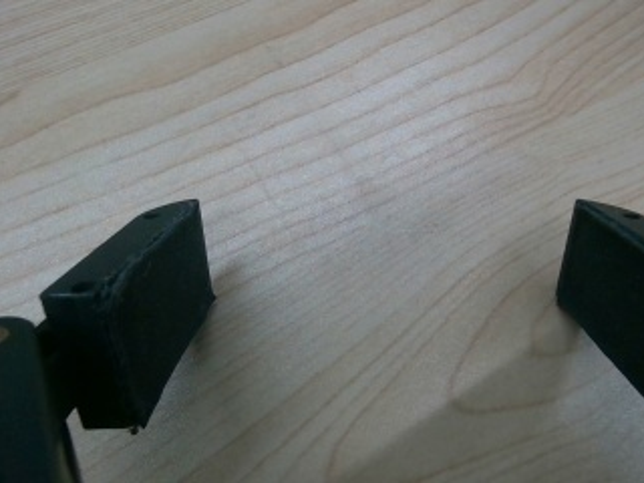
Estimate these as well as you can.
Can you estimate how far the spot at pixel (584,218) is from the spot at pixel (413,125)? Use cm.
6.3
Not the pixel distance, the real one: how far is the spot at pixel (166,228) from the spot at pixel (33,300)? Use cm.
6.2
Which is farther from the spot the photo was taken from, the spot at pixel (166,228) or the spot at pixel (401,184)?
spot at pixel (401,184)
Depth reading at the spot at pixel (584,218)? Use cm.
8.6
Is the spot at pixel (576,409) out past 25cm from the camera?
No.
